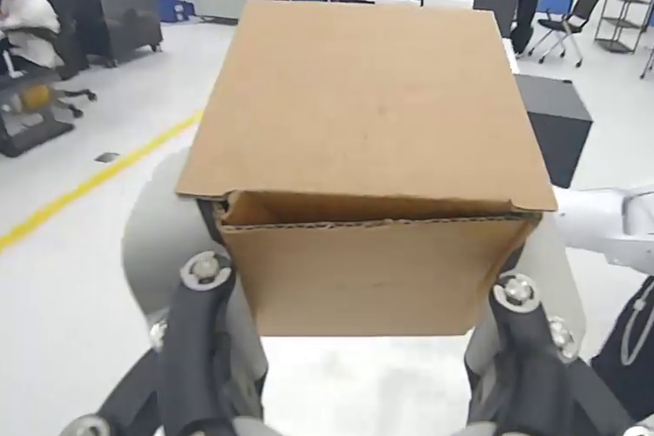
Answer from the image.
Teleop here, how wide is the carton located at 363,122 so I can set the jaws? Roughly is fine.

9 cm.

